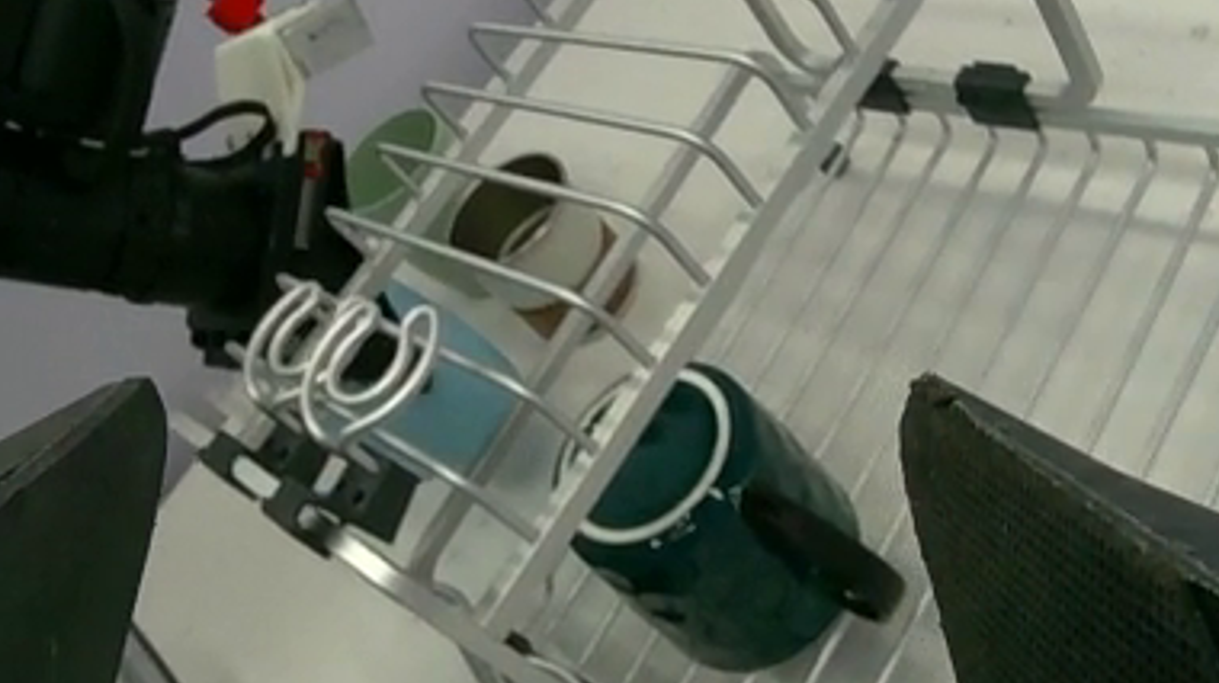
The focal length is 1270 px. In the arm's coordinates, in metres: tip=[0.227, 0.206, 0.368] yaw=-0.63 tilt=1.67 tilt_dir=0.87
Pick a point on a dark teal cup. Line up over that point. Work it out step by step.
Dark teal cup: at (720, 530)
Where the gripper would land: below the image
Offset right in the image ≈ -0.087 m
Offset up in the image ≈ 0.136 m
Image right, in the arm's axes = (cos(yaw), sin(yaw)) = (cos(-0.63), sin(-0.63)) = (0.808, -0.589)
Image up, in the arm's axes = (-sin(yaw), cos(yaw)) = (0.589, 0.808)
Move = offset right × image right + offset up × image up = -0.087 × (0.808, -0.589) + 0.136 × (0.589, 0.808) = (0.010, 0.161) m
Target = tip + move = (0.227, 0.206) + (0.010, 0.161) = (0.237, 0.367) m
Length of the move = √(0.010² + 0.161²) = 0.161 m
Already lined up (within 0.02 m)? 0.161 ≥ 0.02, so no
